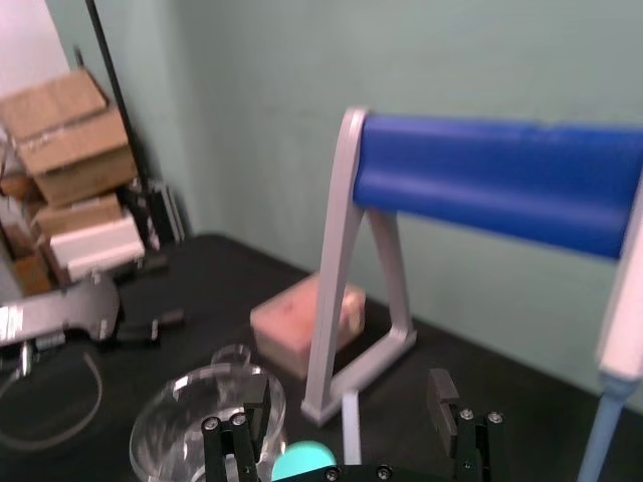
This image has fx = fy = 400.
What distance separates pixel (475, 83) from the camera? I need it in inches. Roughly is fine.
~24 in
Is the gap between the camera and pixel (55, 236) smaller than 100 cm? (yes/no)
no
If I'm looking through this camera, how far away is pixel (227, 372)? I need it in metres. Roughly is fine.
~0.29 m
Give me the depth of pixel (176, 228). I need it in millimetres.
~1653 mm
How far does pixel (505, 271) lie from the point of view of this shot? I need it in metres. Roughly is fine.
~0.69 m
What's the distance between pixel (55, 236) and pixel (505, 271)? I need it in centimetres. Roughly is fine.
~157 cm
